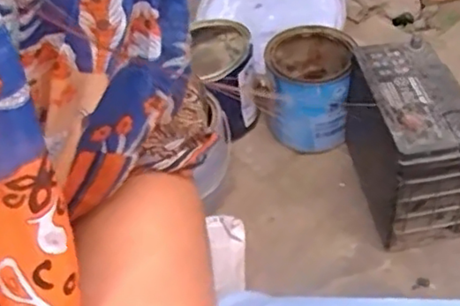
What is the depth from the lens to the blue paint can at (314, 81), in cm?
103.6
